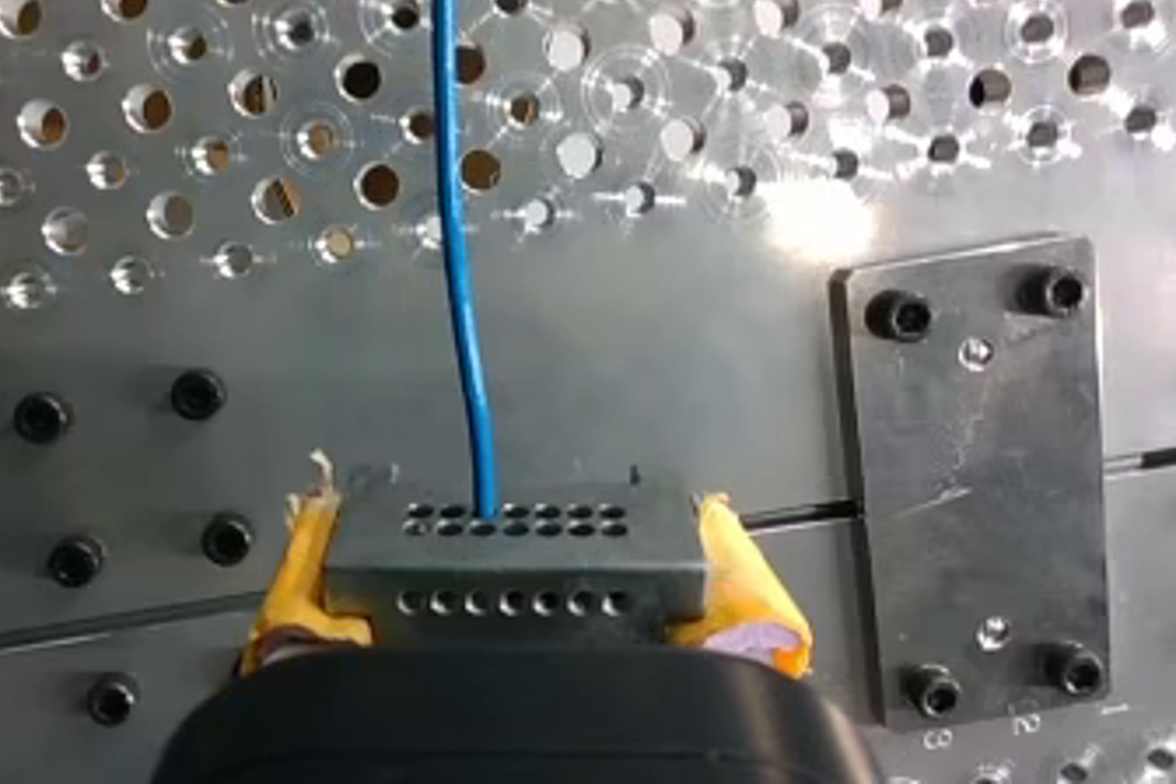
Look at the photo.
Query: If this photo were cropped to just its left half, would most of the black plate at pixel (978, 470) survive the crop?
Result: No.
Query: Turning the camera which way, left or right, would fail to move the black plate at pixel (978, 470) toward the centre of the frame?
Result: Left.
